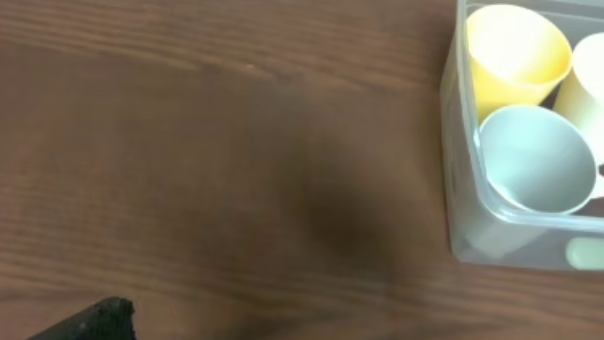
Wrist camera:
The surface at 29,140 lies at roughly 38.7 centimetres from the camera.
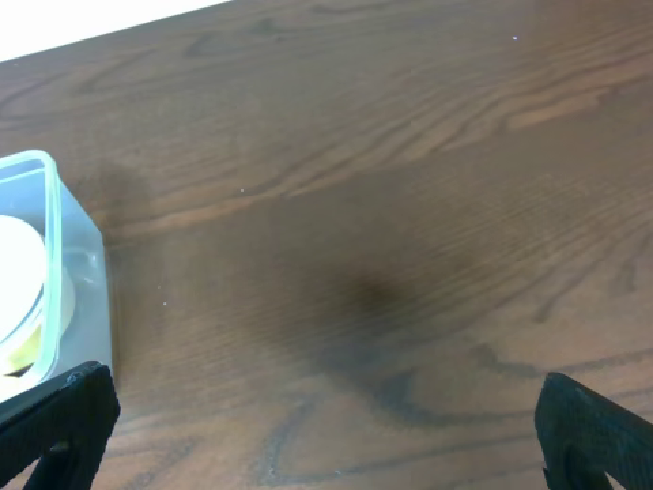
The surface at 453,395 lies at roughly 30.5 centimetres from the camera.
